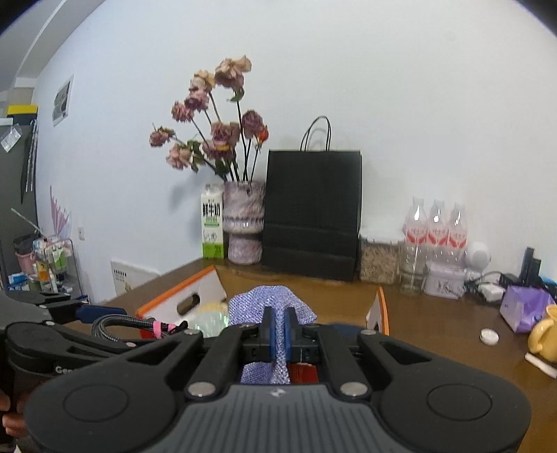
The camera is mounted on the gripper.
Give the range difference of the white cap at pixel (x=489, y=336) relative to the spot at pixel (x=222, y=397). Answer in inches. 11.2 in farther.
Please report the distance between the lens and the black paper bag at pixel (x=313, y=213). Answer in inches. The black paper bag at pixel (x=313, y=213) sits about 25.3 in away.
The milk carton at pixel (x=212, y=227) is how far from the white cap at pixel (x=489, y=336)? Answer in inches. Close to 30.5 in.
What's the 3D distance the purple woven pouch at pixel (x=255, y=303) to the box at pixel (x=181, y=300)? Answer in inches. roughly 12.1 in
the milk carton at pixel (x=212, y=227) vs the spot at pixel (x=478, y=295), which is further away Looks like the milk carton at pixel (x=212, y=227).
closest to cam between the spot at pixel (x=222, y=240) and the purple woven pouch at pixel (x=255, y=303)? The purple woven pouch at pixel (x=255, y=303) is in front.
